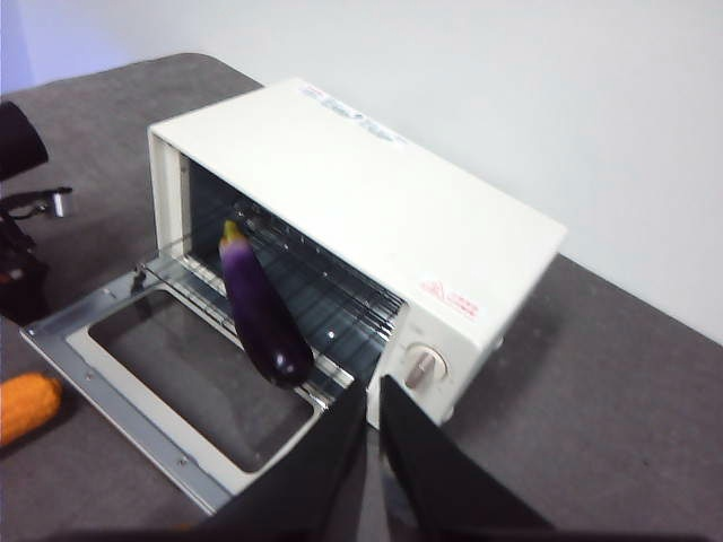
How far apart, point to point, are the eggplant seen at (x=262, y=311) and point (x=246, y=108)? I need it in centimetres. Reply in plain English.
It comes to 21.5 cm.
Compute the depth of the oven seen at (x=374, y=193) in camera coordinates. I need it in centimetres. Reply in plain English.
About 46.9 cm from the camera.
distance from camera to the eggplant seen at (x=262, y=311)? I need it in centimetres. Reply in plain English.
That's 45.2 cm.
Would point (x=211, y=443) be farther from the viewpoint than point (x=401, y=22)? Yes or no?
No.
